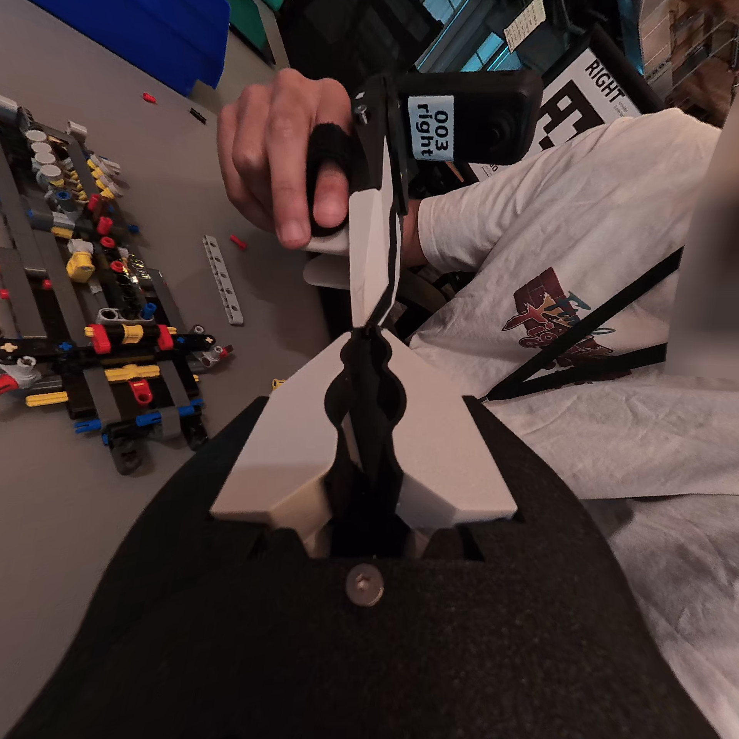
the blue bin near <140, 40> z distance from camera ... 0.301 m
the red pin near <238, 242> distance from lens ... 0.281 m
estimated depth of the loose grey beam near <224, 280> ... 0.242 m
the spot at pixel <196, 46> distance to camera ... 0.316 m
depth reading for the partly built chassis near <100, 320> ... 0.151 m
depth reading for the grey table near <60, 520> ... 0.126 m
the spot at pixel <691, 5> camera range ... 3.247 m
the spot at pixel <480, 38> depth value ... 4.966 m
